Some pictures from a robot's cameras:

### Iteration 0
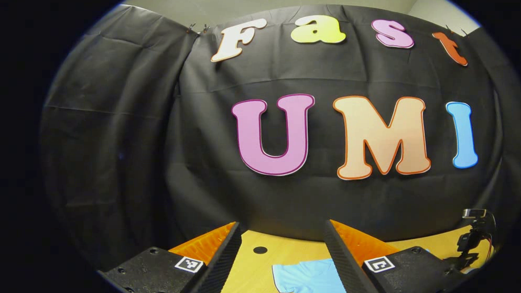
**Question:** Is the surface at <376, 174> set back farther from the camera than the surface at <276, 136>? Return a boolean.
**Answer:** false

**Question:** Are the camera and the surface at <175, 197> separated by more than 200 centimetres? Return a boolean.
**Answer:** false


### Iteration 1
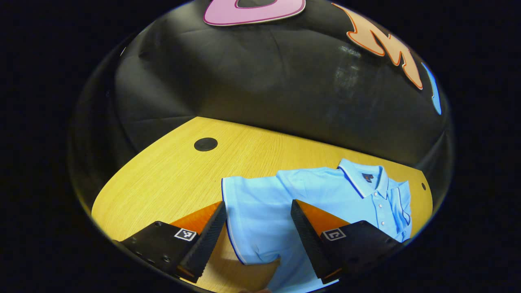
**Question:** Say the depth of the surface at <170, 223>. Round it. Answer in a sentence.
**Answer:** The distance from the camera to the surface at <170, 223> is 11 centimetres.

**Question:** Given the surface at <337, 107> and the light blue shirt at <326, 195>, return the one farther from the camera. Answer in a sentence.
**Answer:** As for the surface at <337, 107> and the light blue shirt at <326, 195>, the farther away is the surface at <337, 107>.

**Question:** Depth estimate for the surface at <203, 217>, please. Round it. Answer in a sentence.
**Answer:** Along the camera's viewing axis, the surface at <203, 217> is 10 centimetres out.

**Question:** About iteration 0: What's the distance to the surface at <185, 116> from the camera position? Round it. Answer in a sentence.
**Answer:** The distance from the camera to the surface at <185, 116> is 71 centimetres.


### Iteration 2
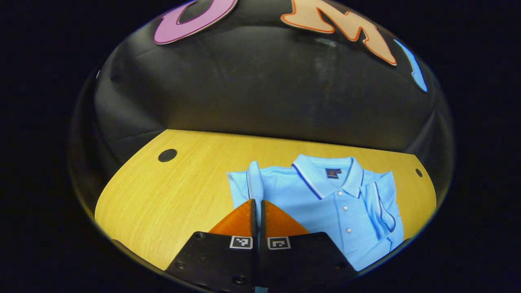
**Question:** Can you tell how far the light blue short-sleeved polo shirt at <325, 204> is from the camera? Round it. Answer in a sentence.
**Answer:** From the look of it, the light blue short-sleeved polo shirt at <325, 204> is 16 centimetres from the camera.

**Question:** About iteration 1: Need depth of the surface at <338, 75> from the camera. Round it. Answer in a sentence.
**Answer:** The surface at <338, 75> lies at roughly 19 centimetres from the camera.

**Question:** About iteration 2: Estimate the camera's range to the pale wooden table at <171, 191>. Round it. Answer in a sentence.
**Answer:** The pale wooden table at <171, 191> is at a depth of 17 centimetres.

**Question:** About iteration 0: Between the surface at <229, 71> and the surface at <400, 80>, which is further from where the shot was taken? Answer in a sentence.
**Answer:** Between the surface at <400, 80> and the surface at <229, 71>, the one lying at greater depth is the surface at <229, 71>.

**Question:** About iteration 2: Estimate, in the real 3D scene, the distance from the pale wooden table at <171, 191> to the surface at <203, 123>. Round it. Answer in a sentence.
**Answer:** Between the pale wooden table at <171, 191> and the surface at <203, 123>, the distance is 21 centimetres.

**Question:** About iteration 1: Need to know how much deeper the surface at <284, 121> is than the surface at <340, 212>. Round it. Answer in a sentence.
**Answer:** The depth gap between the surface at <340, 212> and the farther surface at <284, 121> is 16 centimetres.

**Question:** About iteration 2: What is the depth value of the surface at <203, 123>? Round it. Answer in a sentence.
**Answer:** The camera sees the surface at <203, 123> at a depth of 32 centimetres.

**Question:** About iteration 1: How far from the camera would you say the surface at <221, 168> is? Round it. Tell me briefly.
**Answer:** The scene depth at the surface at <221, 168> is 20 centimetres.

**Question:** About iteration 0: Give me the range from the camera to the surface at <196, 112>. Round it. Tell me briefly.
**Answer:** The scene depth at the surface at <196, 112> is 68 centimetres.

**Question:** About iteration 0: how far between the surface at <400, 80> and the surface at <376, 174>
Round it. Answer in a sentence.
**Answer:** As the crow flies, the surface at <400, 80> to the surface at <376, 174> is 38 centimetres.

